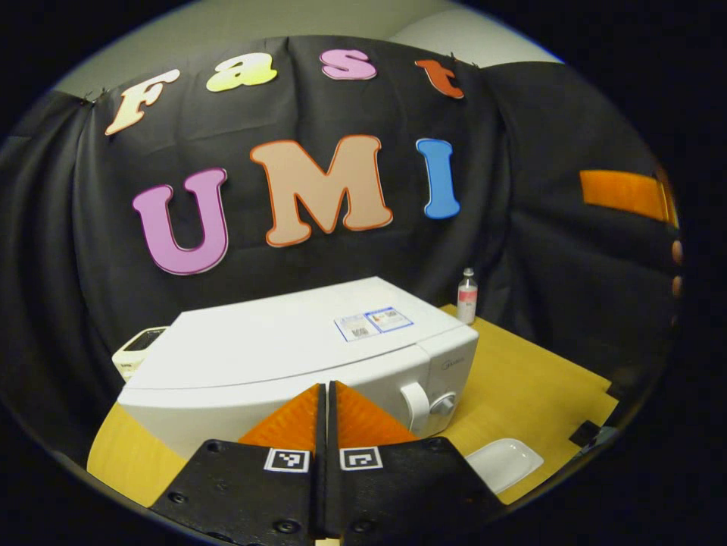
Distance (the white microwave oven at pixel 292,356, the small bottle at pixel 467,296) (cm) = 56
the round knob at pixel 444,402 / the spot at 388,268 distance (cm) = 49
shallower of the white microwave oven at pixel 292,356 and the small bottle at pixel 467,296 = white microwave oven
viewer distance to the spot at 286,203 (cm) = 56
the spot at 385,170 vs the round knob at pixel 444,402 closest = round knob at pixel 444,402
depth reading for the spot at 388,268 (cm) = 70
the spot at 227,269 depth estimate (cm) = 55
